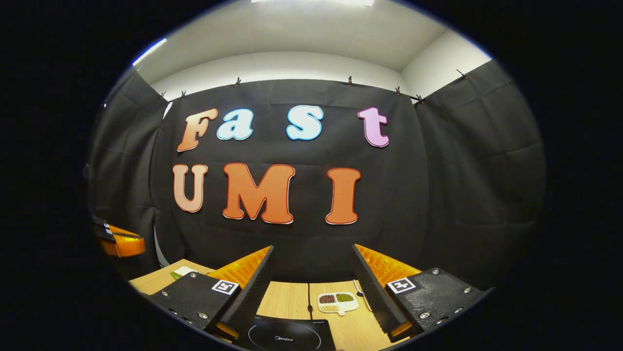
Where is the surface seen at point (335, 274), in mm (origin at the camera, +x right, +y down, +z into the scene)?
(101, 472, 563)

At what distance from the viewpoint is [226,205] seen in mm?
545

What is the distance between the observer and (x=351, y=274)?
22.26 inches

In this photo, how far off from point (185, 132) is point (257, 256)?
887mm

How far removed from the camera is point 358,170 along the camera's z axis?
0.604m

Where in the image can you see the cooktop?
(284, 337)

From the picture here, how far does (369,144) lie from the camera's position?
628mm

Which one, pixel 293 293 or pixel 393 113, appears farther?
pixel 393 113

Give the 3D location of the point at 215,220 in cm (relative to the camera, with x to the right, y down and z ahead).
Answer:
(-39.4, 19.0, 53.2)

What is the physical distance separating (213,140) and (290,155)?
15.40 inches

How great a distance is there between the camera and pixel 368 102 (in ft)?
2.265

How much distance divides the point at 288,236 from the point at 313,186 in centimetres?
23.5

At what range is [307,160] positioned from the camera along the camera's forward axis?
0.597 metres

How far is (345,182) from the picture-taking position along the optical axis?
59.0 centimetres

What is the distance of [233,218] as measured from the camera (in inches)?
21.04

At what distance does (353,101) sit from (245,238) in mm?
873
